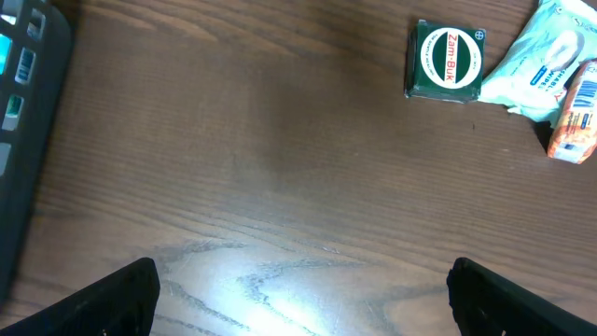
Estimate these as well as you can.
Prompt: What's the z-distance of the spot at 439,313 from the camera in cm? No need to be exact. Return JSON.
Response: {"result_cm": 28}

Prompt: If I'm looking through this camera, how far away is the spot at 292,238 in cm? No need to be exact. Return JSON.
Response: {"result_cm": 28}

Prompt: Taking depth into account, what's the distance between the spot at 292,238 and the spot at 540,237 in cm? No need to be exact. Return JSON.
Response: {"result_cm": 24}

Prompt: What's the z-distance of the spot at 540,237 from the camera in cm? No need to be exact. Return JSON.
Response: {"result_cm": 28}

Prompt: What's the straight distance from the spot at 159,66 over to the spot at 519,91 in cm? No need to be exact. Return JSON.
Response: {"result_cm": 33}

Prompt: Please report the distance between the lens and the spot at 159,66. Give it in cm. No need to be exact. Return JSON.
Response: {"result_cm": 28}

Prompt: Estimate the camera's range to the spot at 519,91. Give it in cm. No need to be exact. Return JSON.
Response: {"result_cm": 27}

